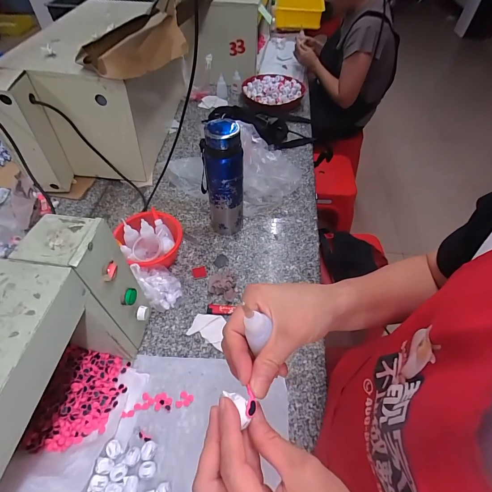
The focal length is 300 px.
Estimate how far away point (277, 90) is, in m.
1.097
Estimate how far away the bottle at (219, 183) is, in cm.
66.5
